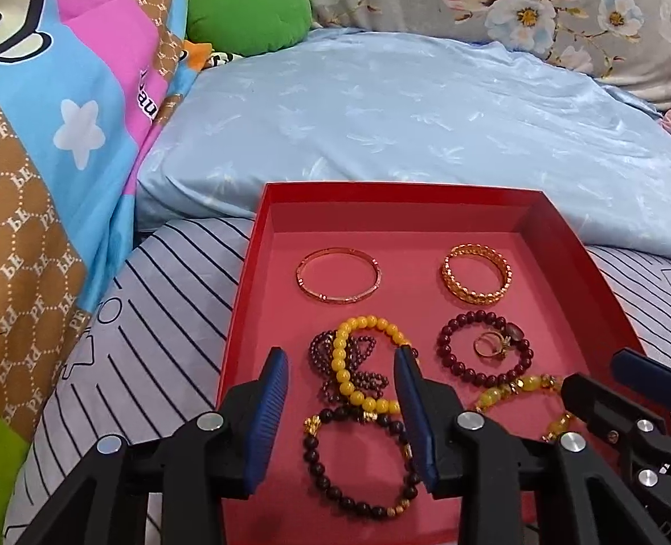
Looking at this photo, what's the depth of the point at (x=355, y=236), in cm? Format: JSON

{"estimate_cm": 29.1}

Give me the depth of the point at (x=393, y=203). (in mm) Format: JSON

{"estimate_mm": 277}

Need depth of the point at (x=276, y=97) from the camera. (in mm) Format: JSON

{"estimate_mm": 441}

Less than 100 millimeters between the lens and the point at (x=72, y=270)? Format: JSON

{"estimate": false}

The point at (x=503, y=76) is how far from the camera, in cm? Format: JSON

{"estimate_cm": 62.3}

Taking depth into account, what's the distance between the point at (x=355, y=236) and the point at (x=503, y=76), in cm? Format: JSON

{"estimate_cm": 63.1}

